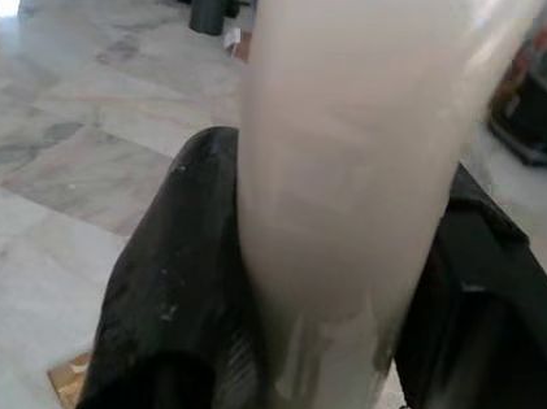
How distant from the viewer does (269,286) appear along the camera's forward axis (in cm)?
8.0

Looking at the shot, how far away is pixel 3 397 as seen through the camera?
2.666 ft

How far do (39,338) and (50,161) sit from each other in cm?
48.0

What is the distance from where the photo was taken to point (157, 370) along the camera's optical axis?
3.41 inches

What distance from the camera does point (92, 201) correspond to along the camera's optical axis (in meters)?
1.16

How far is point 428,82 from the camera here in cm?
8.9

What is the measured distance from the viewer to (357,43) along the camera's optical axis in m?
0.09

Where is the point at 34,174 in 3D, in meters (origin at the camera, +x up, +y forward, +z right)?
(0.068, 1.170, -0.546)

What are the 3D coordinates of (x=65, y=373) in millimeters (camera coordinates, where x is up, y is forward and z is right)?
(-273, 859, -337)

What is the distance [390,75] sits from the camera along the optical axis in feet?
0.29

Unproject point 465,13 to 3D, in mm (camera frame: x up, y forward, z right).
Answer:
(31, 83, 31)

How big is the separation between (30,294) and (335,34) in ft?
3.25

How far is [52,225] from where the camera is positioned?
1076 mm

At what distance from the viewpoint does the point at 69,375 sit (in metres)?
0.86

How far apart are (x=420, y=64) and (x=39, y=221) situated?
111.5cm
